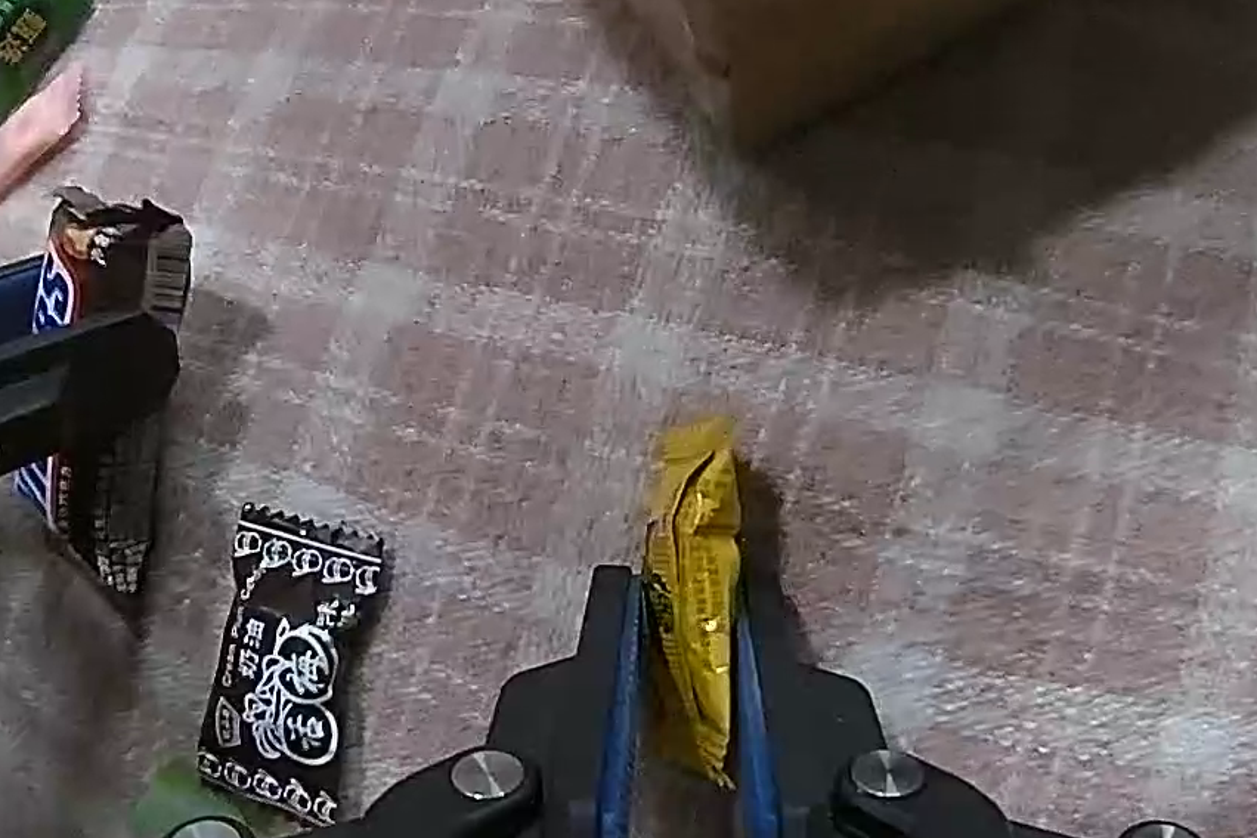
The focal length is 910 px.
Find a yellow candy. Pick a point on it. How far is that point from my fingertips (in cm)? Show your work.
Where the fingertips would meet: at (680, 618), depth ~ 12.9 cm
Yellow candy: at (694, 587), depth ~ 11.1 cm
Forward = object depth - fingertip depth = 11.1 - 12.9 = -1.8 cm
Right of the fingertips ~ 0.2 cm
Down from the fingertips ~ -0.9 cm
Total distance = sqrt(forward**2 + right**2 + down**2) = sqrt((-1.8)**2 + 0.2**2 + (-0.9)**2) = 2.0 cm
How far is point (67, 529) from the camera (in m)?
0.133
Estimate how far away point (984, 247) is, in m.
0.133
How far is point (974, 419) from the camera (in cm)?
12.8
